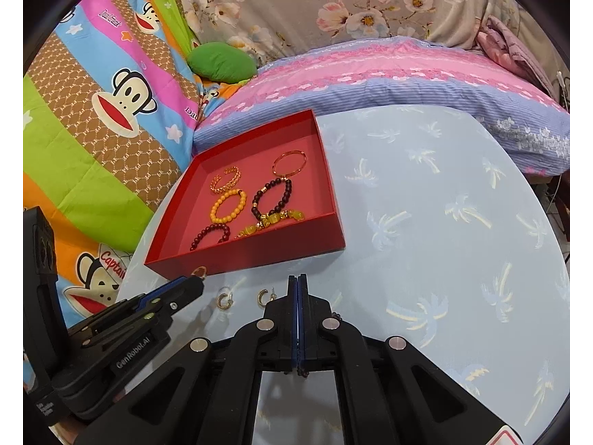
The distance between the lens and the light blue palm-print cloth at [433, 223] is 174 millimetres.
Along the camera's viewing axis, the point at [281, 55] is 888 millimetres out.
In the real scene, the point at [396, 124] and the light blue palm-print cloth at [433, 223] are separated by 201 millimetres, point to point.
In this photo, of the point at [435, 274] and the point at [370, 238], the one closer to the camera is the point at [435, 274].
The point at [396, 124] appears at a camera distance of 286 millimetres.
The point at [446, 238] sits 160 millimetres from the camera.
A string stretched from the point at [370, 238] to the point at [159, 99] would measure 650 millimetres.
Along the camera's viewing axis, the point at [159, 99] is 430 millimetres out.
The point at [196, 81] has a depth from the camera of 639 millimetres.
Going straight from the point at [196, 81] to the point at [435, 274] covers 975 millimetres.
